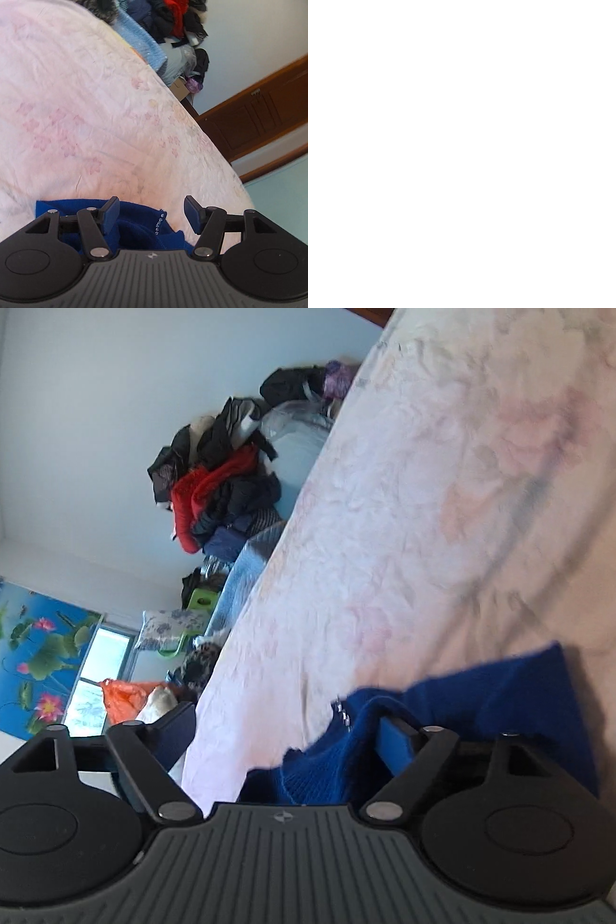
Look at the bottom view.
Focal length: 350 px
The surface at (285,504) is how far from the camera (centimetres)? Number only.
170.5
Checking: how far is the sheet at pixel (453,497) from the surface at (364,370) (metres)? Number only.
0.335
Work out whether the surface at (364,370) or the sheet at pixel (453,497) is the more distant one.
surface at (364,370)
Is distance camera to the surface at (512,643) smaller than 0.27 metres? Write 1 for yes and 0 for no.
1
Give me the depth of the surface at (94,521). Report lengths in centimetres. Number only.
241.8
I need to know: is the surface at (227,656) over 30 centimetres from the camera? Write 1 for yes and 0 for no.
1
